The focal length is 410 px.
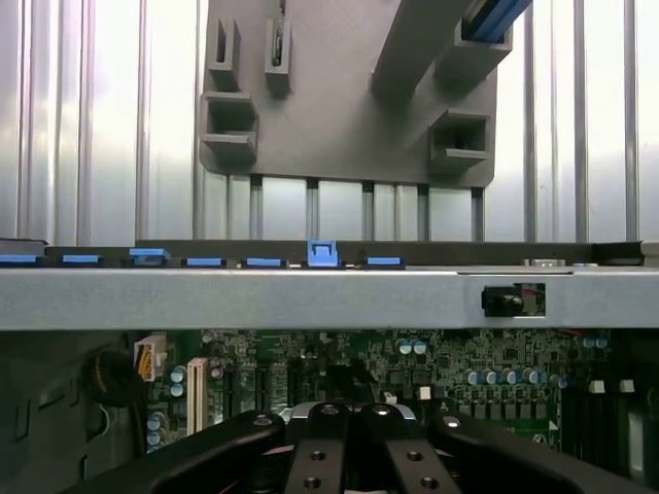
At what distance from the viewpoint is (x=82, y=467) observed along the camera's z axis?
20.1cm

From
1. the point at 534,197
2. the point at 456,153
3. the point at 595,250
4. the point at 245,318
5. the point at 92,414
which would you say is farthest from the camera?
the point at 534,197

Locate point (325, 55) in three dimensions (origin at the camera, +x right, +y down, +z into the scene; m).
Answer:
(-0.002, -0.138, 0.283)

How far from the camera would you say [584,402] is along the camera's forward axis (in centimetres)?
26.9

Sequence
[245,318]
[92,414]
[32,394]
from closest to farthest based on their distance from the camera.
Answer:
1. [245,318]
2. [32,394]
3. [92,414]

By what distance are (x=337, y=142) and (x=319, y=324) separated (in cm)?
19.4

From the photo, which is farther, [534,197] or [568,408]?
[534,197]

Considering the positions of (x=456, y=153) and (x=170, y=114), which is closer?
(x=456, y=153)

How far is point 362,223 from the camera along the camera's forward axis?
0.29 metres

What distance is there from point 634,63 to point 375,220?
0.23m

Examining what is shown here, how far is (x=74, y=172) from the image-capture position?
27.6 centimetres

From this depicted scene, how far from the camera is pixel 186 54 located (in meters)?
0.28

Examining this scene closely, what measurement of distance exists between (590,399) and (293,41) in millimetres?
317

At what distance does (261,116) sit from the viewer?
10.99 inches

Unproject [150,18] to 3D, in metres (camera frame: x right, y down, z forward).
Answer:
(-0.126, -0.165, 0.284)

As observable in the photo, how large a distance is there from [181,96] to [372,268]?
22.0 centimetres

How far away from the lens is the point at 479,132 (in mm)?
257

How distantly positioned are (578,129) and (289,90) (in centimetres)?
21.7

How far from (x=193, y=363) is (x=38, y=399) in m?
0.09

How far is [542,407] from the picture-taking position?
10.44 inches

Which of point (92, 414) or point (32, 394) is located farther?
point (92, 414)

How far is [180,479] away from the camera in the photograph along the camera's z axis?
0.08 meters

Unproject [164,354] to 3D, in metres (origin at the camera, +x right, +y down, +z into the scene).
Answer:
(-0.102, 0.064, 0.250)
